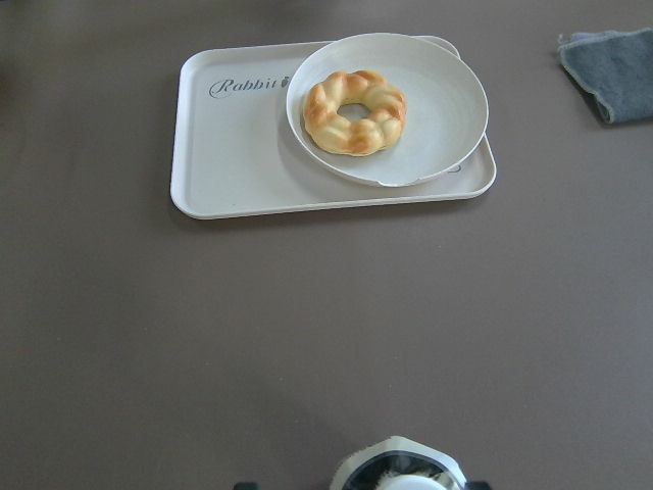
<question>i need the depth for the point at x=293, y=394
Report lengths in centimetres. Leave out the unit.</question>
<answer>36.2</answer>
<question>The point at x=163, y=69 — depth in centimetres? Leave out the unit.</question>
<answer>53.3</answer>
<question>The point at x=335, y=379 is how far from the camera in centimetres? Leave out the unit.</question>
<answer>36.8</answer>
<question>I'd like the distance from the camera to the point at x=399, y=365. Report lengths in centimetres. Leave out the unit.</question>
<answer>37.3</answer>
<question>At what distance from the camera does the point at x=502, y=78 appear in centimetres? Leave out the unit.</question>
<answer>52.6</answer>
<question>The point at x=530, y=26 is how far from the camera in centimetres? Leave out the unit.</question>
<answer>56.7</answer>
